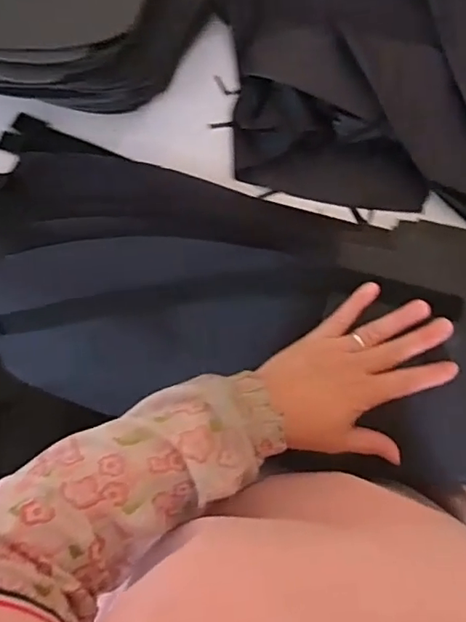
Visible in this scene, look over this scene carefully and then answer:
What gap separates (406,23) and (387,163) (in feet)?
0.43

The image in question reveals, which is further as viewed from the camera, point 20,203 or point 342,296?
point 20,203

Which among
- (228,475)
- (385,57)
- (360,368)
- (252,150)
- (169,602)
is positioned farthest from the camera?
(252,150)

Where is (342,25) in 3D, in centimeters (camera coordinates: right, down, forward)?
(9.8, -25.6, 47.5)

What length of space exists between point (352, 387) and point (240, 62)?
0.34 metres

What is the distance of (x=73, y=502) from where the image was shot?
0.35 meters

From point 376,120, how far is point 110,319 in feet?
1.03

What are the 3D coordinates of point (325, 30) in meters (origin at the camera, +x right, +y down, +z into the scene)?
(0.084, -0.255, 0.483)

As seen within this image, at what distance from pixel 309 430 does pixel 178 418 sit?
0.11 meters

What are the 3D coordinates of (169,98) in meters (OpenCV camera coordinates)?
(-0.063, -0.215, 0.555)

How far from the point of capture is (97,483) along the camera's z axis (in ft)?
1.20

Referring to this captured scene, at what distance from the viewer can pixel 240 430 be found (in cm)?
38.9

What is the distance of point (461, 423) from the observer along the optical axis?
44.5 centimetres

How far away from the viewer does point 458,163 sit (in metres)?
0.50

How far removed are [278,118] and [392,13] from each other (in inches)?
5.43

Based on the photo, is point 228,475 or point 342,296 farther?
point 342,296

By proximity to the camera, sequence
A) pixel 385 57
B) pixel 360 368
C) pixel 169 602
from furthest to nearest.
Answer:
1. pixel 385 57
2. pixel 360 368
3. pixel 169 602

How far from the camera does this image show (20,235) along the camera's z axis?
1.667 ft

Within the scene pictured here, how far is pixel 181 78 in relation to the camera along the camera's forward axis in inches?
21.86

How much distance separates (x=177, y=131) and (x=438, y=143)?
254 millimetres

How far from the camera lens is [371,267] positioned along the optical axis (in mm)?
448

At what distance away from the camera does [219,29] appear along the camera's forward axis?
0.55 meters
